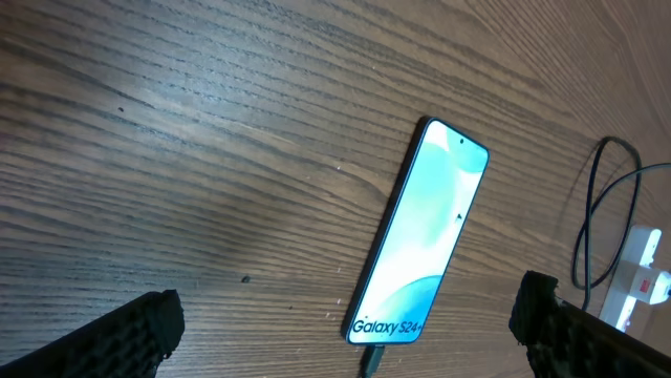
> Sanity check: how long is the phone seen at [444, 166] really in centimetres? Roughly is fine. Tell me briefly.
I make the phone seen at [444, 166] about 15 cm.
> For this image, determine the depth of the phone seen at [444, 166]. Give it in centimetres. Roughly is fine. Tell me briefly.
23 cm or so.
